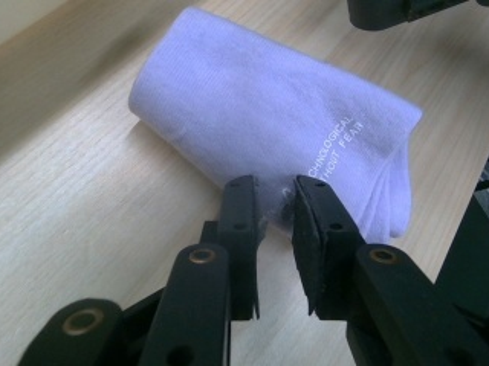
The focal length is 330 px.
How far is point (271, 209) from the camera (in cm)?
9.4
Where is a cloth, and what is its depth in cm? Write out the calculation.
Location: (262, 112)
Opposite edges: (140, 73), (409, 190)
Size in pixels = sqrt((409 - 140)^2 + (190 - 73)^2) = 293 px
Actual size: about 8.6 cm
Depth = focal length * actual size / size in pixels = 330 * 8.6 / 293 = 9.7 cm
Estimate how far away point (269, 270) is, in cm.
12.4
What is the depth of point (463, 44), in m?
0.20
